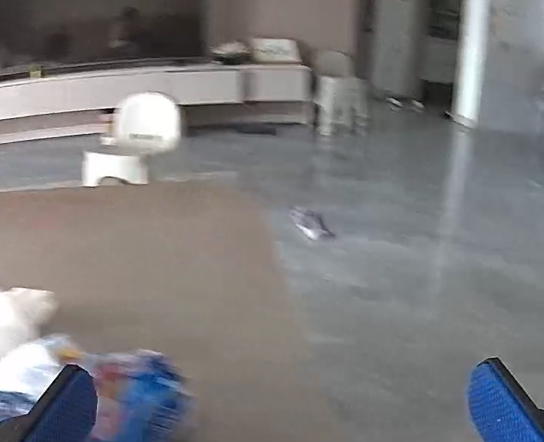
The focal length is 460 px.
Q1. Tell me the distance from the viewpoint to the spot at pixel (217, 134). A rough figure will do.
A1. Roughly 10 ft

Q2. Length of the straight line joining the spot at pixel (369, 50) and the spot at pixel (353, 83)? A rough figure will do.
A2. Roughly 6 ft

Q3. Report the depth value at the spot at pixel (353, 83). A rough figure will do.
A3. Roughly 10 ft

